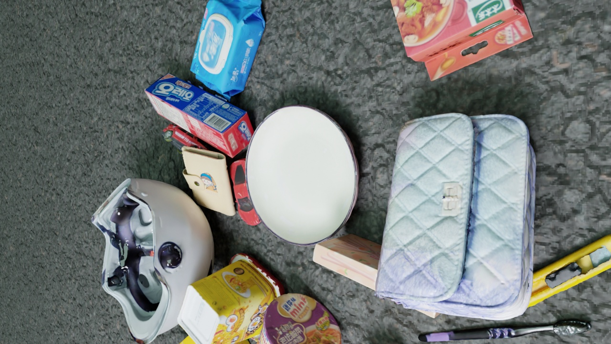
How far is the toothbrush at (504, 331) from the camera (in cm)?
47.8
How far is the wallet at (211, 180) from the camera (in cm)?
69.9
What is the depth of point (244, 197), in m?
0.668
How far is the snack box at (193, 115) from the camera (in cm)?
70.3
